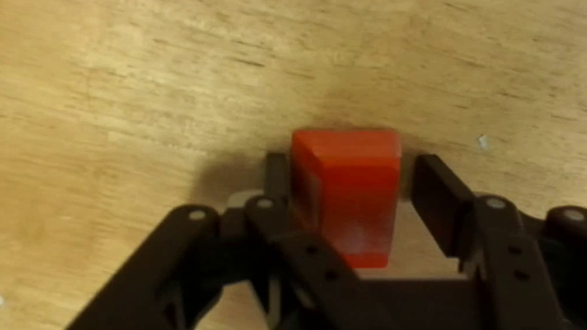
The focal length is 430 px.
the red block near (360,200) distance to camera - 15 centimeters.
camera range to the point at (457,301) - 9 centimeters.
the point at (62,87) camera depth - 16 centimeters.
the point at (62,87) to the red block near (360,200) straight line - 12 centimeters.
